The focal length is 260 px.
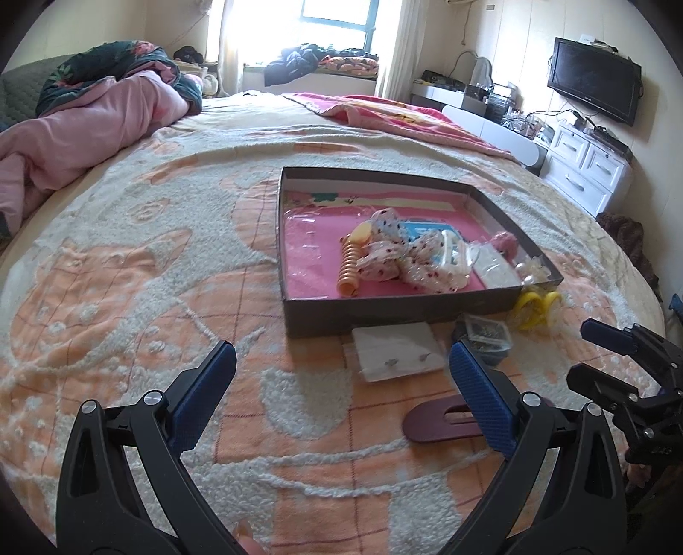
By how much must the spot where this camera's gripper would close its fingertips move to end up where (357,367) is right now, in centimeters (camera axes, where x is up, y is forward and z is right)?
(-2.8, 3.7, 1.2)

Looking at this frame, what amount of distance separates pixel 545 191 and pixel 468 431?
86.7 centimetres

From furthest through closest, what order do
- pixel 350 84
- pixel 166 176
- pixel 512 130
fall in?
pixel 350 84, pixel 512 130, pixel 166 176

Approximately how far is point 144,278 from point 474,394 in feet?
0.892

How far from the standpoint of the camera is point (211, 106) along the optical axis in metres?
0.971

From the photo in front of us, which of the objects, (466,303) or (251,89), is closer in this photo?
(466,303)

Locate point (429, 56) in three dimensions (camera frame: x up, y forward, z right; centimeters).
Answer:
(243.8, 209.5, 99.6)

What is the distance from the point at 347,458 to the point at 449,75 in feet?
11.195

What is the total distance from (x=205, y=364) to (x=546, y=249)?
1.543 ft

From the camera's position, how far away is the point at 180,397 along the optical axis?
0.217ft

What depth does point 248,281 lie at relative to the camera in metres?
0.213

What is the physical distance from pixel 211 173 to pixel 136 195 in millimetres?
134

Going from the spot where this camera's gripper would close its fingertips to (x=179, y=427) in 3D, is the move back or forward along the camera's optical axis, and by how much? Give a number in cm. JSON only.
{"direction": "back", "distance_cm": 7.4}

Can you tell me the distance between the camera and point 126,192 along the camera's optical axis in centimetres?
31.7

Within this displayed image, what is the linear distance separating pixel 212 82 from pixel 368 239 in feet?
7.471

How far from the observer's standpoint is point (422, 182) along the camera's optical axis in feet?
1.199

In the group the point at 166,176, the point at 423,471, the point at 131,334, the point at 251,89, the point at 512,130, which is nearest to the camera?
the point at 423,471

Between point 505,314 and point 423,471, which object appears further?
point 505,314

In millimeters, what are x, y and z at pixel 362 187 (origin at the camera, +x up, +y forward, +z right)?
(118, 353, 30)

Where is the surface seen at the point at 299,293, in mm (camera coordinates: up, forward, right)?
(-17, 209, -33)

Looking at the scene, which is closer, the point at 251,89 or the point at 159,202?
the point at 159,202

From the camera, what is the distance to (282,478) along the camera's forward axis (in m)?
0.103

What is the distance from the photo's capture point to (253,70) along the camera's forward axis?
1939 millimetres

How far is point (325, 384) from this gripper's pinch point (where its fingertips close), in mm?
44

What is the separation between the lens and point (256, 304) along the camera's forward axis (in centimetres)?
19.6

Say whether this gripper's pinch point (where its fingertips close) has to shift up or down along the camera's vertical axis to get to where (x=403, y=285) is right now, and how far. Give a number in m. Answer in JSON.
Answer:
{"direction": "up", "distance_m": 0.023}

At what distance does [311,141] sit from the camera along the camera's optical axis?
0.527 metres
